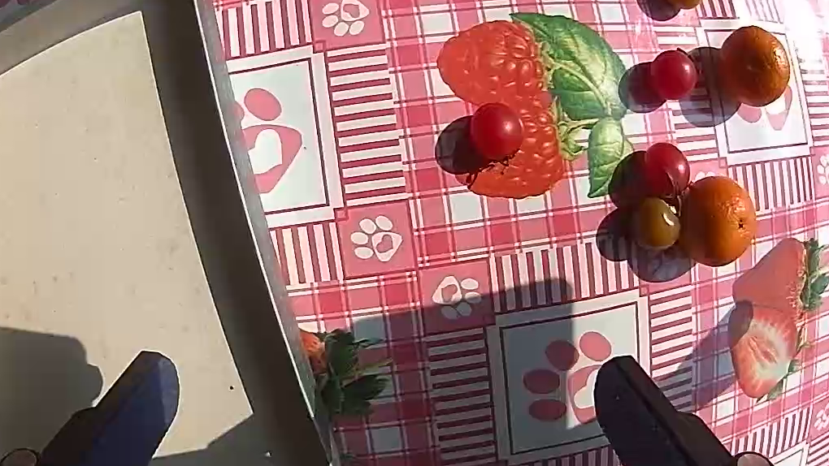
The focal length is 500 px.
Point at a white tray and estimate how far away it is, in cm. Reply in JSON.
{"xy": [78, 220], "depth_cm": 20.2}
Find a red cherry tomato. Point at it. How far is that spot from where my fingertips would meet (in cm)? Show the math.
Where the fingertips would meet: at (381, 342), depth ~ 13.1 cm
Red cherry tomato: at (493, 125), depth ~ 18.6 cm
Ahead = object depth - fingertip depth = 18.6 - 13.1 = 5.5 cm
Right of the fingertips ~ 4.2 cm
Down from the fingertips ~ -6.8 cm
Total distance = sqrt(ahead**2 + right**2 + down**2) = sqrt(5.5**2 + 4.2**2 + (-6.8)**2) = 9.7 cm
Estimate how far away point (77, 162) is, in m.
0.201
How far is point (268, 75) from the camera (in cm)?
20.5
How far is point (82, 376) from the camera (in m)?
0.202
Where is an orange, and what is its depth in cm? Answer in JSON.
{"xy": [719, 220], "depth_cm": 17.2}
